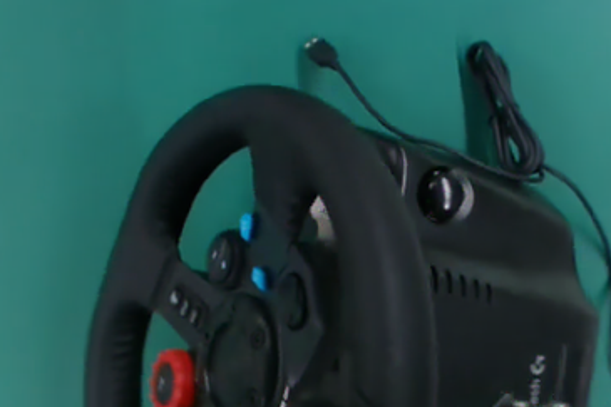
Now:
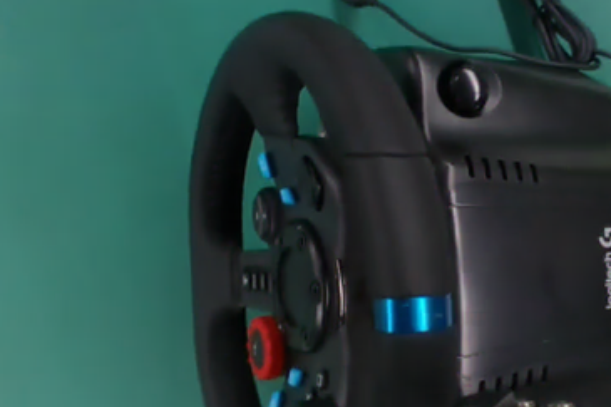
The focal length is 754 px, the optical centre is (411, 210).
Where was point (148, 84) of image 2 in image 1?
[93, 98]
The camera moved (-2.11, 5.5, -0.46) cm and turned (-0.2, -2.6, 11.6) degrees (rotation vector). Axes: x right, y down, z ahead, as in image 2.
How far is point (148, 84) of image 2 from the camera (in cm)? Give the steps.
Match in image 1: (93, 98)
Lens distortion: small
With the camera's turn undone = (93, 98) rotated by (0.2, 2.6, -11.6) degrees = (116, 159)
Disparity in y = 159 − 84 = 75 px
Pixels from centre = 159 − 210 = -51 px
Depth = (focal length × move down − pixels from centre × move ahead) ÷ disparity = (754 × 5.5 − (-51) × (-0.46)) ÷ 75 = (4147 − 23.46) ÷ 75 = 4123.54 ÷ 75 = 55.0 cm
